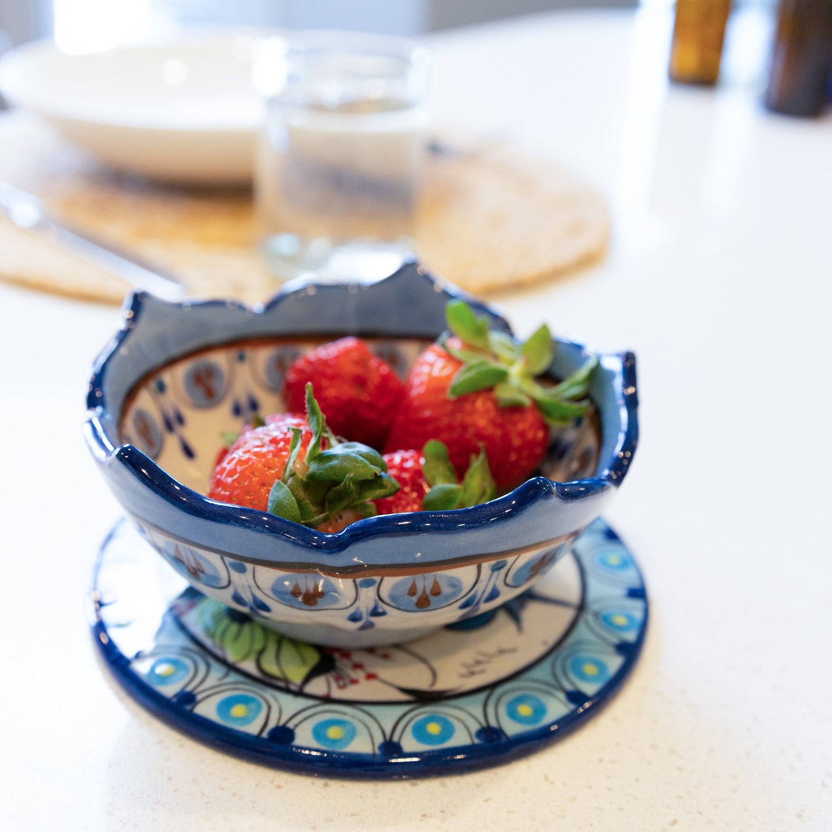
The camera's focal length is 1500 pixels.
- How far is the point at column 42, row 155 from me, looking through this camera?
- Around 81.5 centimetres.
- Does the red strawberry at column 487, row 398 appear deeper in the image than the ceramic berry bowl at column 372, row 553?
- Yes
- closest to cam between the decorative ceramic plate at column 374, row 686 and the clear drinking glass at column 338, row 151?
- The decorative ceramic plate is in front.
- Depth of the point at column 574, row 463 from the viewer?
- Close to 42.7 centimetres.
